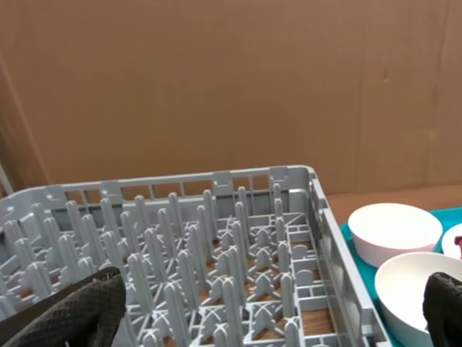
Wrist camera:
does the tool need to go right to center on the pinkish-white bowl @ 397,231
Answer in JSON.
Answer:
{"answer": true}
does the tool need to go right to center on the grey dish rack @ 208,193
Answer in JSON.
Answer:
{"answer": false}
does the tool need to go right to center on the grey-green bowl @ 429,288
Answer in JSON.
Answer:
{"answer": true}
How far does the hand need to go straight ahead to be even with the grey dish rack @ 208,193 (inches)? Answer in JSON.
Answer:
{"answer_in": 13.5}
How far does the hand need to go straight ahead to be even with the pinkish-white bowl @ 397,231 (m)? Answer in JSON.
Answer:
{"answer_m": 0.287}
